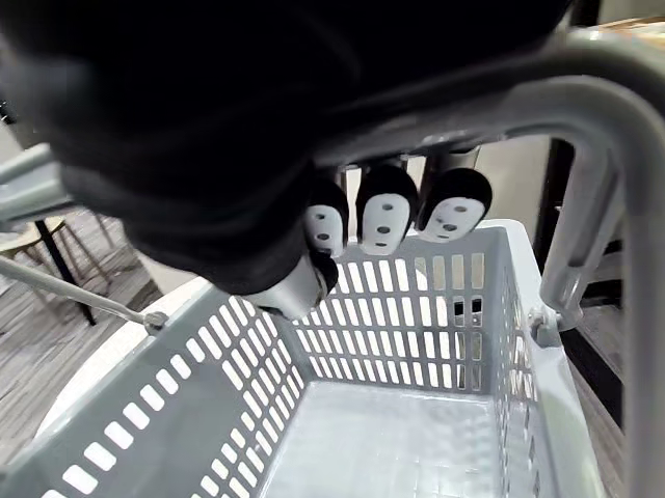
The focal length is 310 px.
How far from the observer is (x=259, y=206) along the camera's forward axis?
0.061 metres

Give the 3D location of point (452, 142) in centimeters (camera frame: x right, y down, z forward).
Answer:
(2.5, -2.3, 6.0)

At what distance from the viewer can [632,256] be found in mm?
63

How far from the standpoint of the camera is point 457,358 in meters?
0.310

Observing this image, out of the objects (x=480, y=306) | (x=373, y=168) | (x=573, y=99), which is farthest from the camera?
(x=480, y=306)

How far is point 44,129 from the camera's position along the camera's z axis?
1.98 inches

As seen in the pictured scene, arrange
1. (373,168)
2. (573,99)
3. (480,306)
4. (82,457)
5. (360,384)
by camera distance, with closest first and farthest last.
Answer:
(573,99), (373,168), (82,457), (480,306), (360,384)

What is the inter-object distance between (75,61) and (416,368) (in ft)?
1.161

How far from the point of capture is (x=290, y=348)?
1.218 feet

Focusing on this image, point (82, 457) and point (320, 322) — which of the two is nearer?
point (82, 457)

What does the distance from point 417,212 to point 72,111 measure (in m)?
0.080

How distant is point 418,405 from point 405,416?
0.018 m

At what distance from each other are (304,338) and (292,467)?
0.127 metres

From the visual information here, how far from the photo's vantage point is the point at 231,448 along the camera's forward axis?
278 mm

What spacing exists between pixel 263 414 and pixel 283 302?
0.272 m

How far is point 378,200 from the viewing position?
8.4cm

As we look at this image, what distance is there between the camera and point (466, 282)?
0.265m

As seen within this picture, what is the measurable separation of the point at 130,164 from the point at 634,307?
102 millimetres

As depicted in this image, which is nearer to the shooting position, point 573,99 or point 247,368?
point 573,99

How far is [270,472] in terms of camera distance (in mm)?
313

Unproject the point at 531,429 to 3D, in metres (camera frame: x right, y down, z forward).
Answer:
(0.101, 0.082, 0.153)

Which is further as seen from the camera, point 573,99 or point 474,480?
point 474,480

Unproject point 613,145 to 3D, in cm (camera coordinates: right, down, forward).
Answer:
(4.9, -2.0, 5.3)
